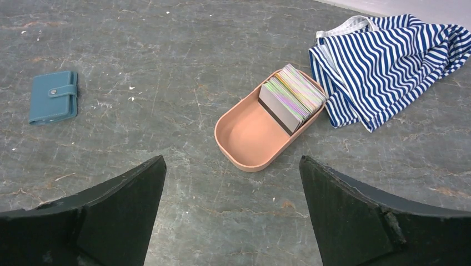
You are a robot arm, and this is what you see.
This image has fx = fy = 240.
If the camera rolled a half turn around its lens axis, which side of the image would the wallet be on, right or left?
Right

Should the camera pan right to bring the wallet to the centre of the shot?
No

